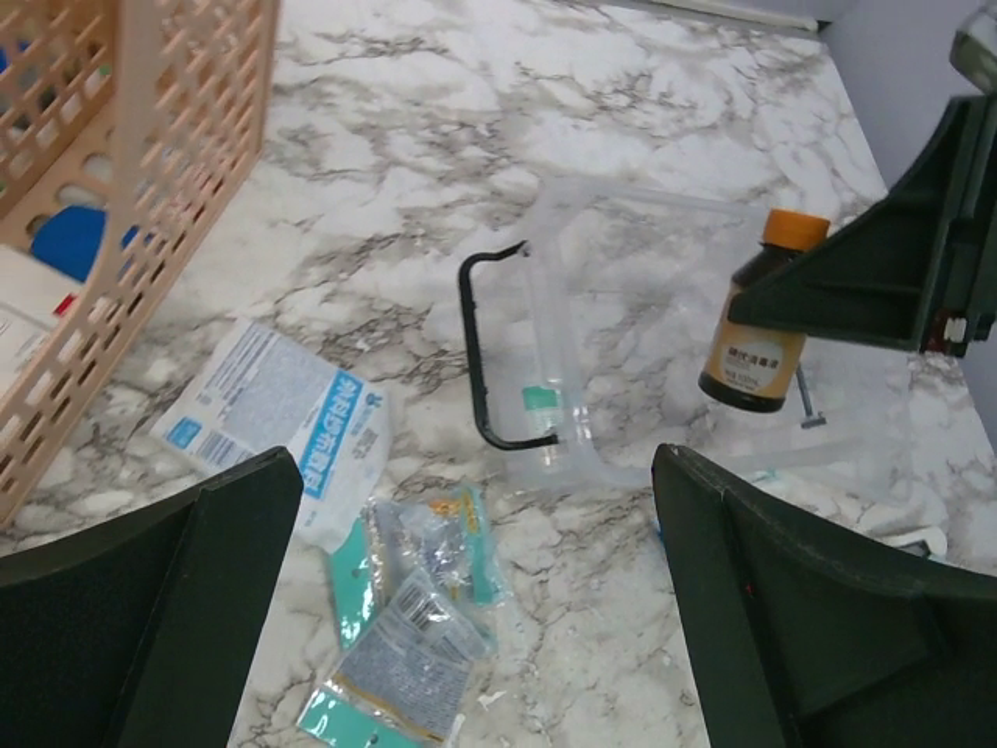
Q: how far is the brown medicine bottle in front of gripper along the direction its pointing
(1) 0.251 meters (2) 1.143 meters (3) 0.118 meters (4) 0.536 meters
A: 3
Q: gripper has to go left to reach the brown medicine bottle?
(1) No (2) Yes
A: 1
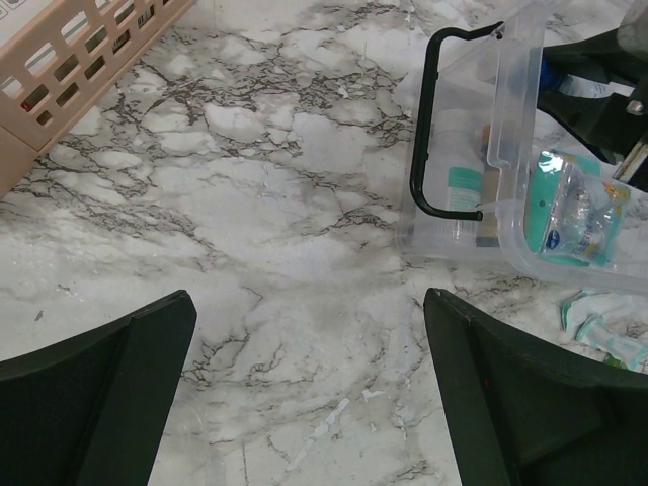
Q: how far is the white bottle at (453,181) in front of gripper along the direction its pointing
(1) 0.262 meters (2) 0.124 meters
A: 2
Q: gripper has to go left to reach the white bottle at (453,181)?
(1) No (2) Yes
A: 1
